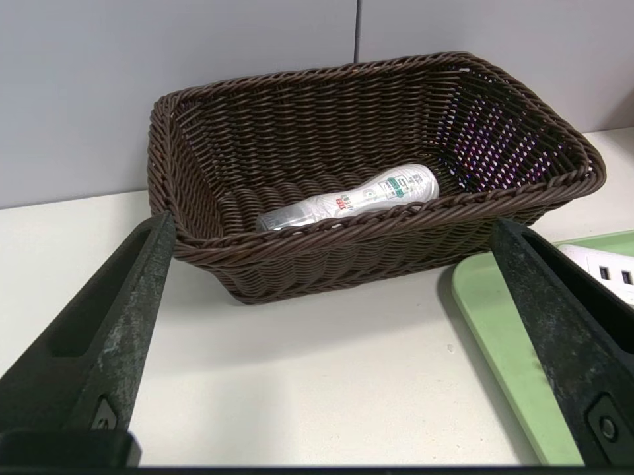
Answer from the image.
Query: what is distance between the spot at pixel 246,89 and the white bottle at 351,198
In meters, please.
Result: 0.133 meters
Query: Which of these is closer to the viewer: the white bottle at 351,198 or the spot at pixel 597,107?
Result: the white bottle at 351,198
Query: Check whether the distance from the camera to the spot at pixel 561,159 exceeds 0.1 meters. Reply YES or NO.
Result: YES
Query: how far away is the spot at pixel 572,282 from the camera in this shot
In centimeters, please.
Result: 9.3 centimeters
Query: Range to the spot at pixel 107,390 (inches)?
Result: 2.9 inches
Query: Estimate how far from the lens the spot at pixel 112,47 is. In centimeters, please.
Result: 32.9 centimeters
